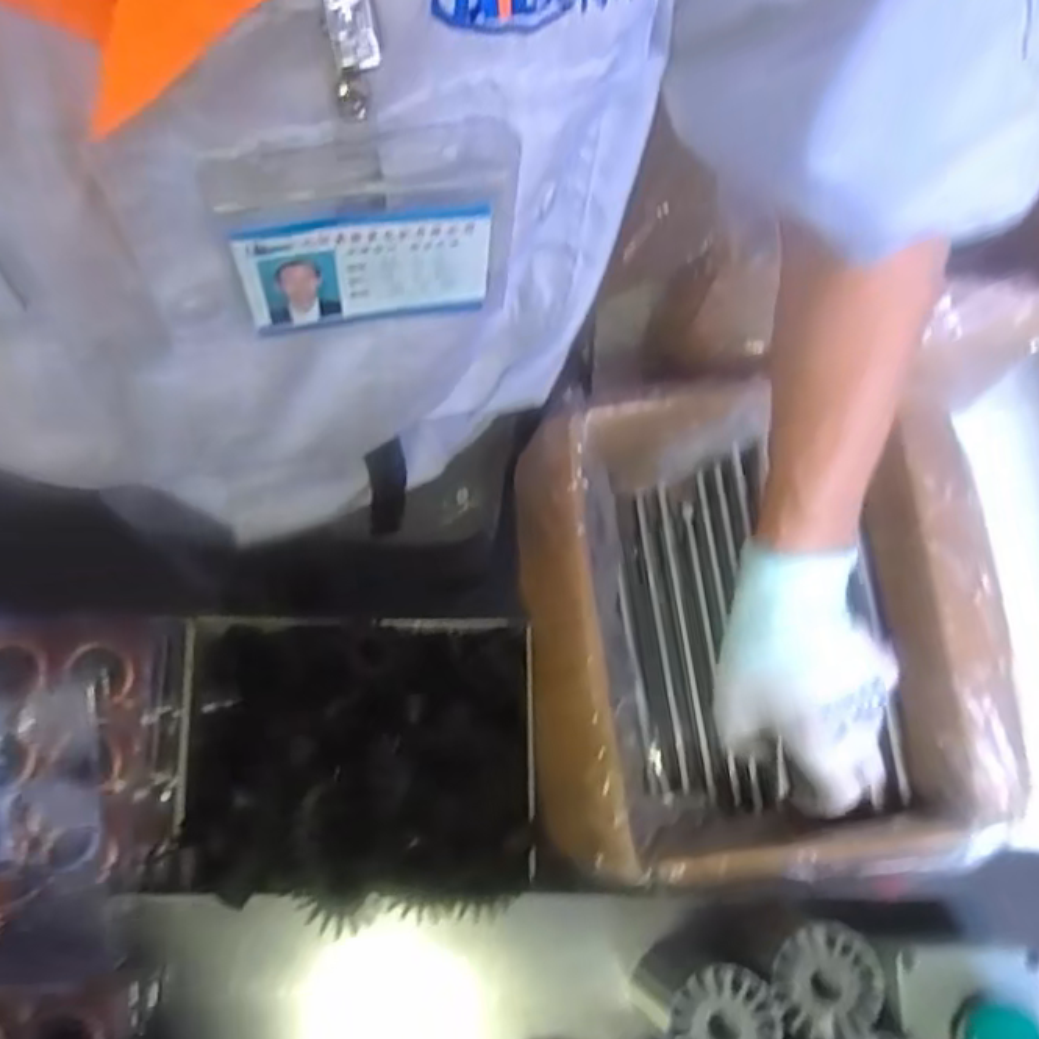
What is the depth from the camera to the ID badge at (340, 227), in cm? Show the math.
Edges: (206, 204), (518, 167)
Physical size parallel to the image plane ≈ 10.8 cm
Size in the image = √((518 - 206)² + (204 - 167)²) = 314 px
Focal length ≈ 870 px
Depth = focal length · physical size / size in the image = 870 · 10.8 / 314 = 29.9 cm
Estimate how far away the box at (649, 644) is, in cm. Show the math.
Edges: (527, 631), (1008, 631)
Physical size parallel to the image plane ≈ 30.8 cm
Size in the image = 1008 - 527 = 481 px
Depth = focal length · physical size / size in the image = 870 · 30.8 / 481 = 55.7 cm
